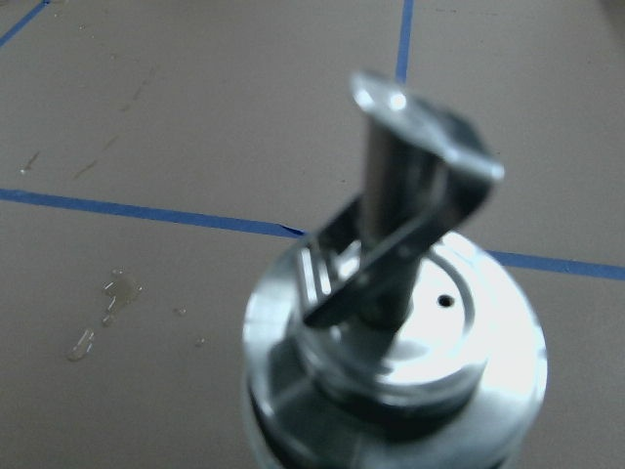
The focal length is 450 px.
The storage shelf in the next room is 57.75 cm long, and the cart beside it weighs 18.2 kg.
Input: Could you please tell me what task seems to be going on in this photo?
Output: The camera seems to be held close over a shiny metal item, perhaps to handle it, though the exact task isn't clear.
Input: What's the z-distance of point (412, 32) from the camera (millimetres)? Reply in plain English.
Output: Looks like 460 millimeters.
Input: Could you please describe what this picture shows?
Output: A blurry, shiny silver metal object with a slanted top piece stands close to the camera, above a brownish-grey surface marked with blue strips and a few wet-looking spots.
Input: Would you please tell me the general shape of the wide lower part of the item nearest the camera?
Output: Round, like a disc
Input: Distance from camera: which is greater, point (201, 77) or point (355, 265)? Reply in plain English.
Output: I'd go with point (201, 77).
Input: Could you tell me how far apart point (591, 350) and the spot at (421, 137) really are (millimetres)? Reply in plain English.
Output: The distance is about 199 millimeters.
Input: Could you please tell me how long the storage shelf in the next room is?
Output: The storage shelf in the next room is 57.75 cm long.
